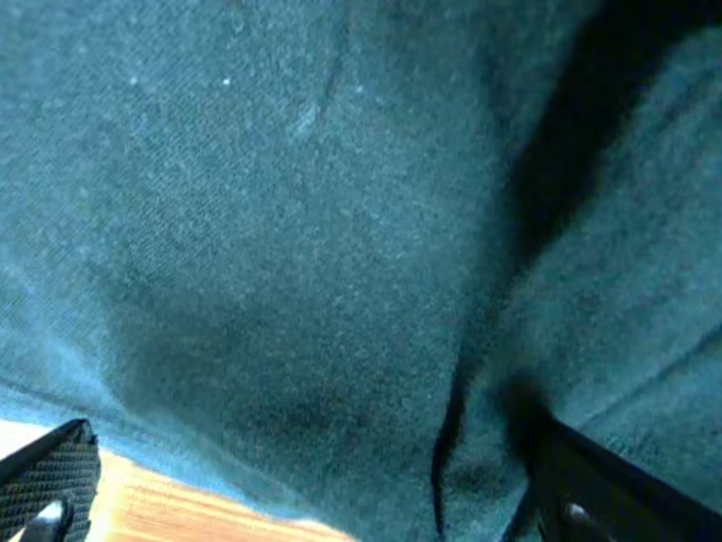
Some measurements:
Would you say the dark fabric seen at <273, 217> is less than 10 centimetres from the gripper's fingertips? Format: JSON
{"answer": true}
